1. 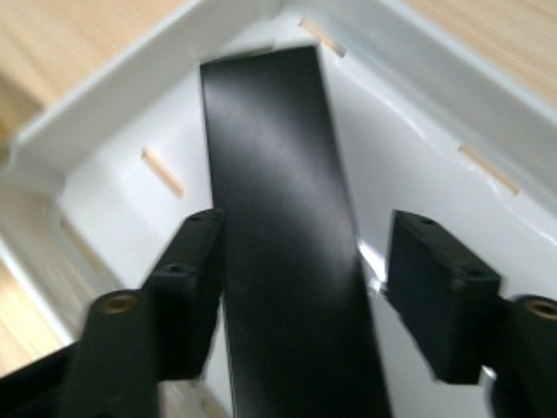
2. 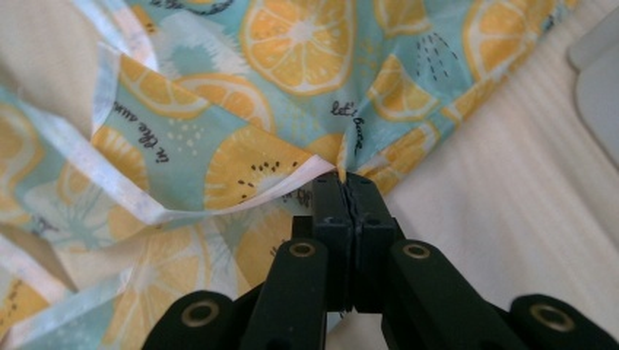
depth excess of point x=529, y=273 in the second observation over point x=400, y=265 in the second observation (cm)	6
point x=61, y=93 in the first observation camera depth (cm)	22
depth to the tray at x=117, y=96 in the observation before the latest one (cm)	19
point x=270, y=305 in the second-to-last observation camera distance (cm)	13
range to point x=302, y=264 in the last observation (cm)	7
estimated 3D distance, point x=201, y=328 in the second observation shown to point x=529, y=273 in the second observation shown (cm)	13
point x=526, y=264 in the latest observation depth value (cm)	13
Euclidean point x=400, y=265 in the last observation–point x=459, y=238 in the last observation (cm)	8
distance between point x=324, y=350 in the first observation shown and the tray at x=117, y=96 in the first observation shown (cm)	15
